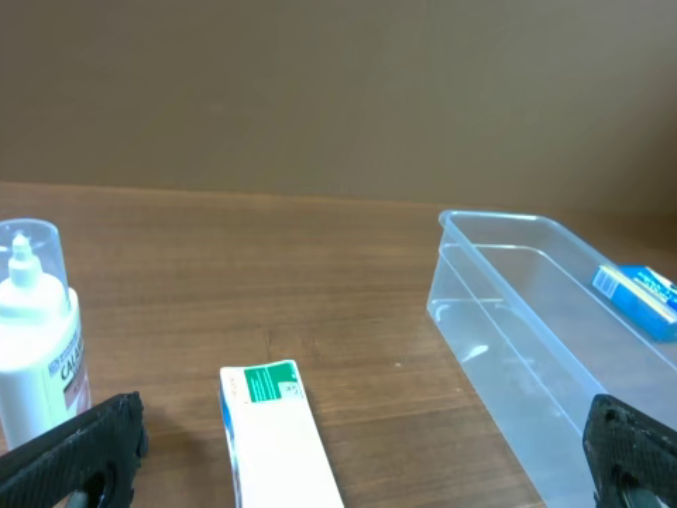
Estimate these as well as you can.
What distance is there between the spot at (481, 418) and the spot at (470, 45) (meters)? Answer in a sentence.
The direct distance between the spot at (481, 418) and the spot at (470, 45) works out to 0.461 meters.

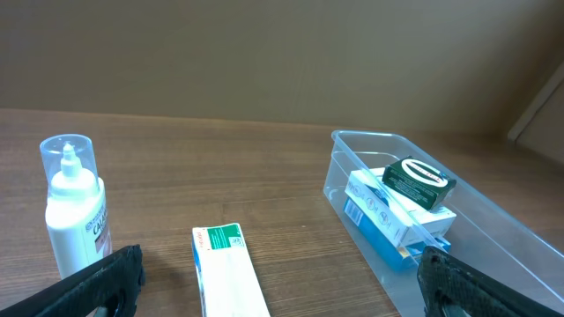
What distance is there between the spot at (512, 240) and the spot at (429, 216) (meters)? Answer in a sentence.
The direct distance between the spot at (512, 240) and the spot at (429, 216) works out to 0.084 meters.

